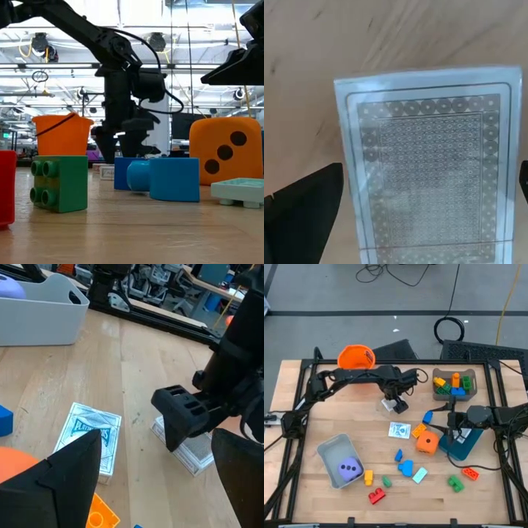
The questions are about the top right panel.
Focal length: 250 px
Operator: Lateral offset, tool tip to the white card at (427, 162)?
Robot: Left: 2 mm
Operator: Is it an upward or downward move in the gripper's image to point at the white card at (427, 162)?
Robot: Up
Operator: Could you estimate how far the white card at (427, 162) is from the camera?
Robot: 94 mm
